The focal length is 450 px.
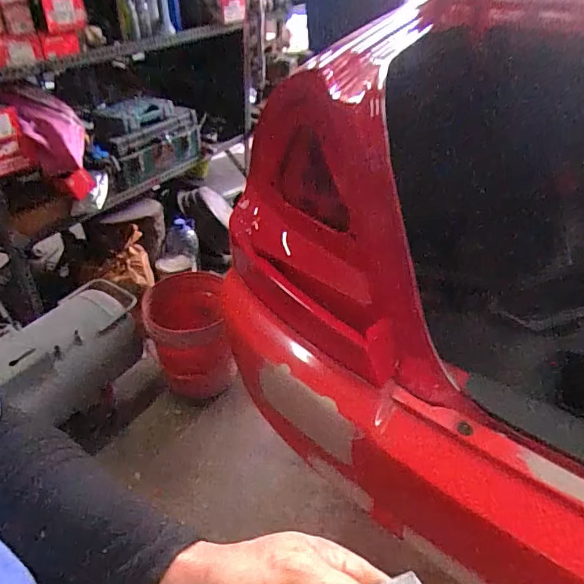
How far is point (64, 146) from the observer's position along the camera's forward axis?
1.48m

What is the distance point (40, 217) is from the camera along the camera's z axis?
59.55 inches

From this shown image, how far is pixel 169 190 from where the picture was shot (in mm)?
2689

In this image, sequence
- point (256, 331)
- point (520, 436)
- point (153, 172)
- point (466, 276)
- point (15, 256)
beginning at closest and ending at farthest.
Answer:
point (520, 436)
point (256, 331)
point (466, 276)
point (15, 256)
point (153, 172)

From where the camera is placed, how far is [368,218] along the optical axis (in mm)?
718

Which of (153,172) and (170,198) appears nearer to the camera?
(153,172)

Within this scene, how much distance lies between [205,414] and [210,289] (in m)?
0.46

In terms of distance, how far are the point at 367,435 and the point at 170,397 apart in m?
1.14

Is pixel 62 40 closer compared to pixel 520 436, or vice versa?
pixel 520 436

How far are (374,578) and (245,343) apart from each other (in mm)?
555

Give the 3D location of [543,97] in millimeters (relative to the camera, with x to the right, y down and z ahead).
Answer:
(421, -327, 763)

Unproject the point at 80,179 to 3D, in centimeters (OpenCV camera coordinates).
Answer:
(-73.8, -39.1, 154.5)

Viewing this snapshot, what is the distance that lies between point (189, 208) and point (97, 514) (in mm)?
2162

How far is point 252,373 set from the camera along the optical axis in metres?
0.79

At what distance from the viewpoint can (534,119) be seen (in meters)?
0.80

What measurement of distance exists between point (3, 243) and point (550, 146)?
5.356ft

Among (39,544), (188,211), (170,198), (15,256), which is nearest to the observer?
(39,544)

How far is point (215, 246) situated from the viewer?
87.29 inches

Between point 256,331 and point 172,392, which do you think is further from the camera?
point 172,392

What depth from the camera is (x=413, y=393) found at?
0.59 meters

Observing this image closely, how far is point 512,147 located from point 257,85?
190.0 centimetres

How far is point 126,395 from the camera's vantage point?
1.57 meters

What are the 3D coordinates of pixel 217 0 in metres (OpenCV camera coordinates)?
(-0.329, -1.281, 1.967)
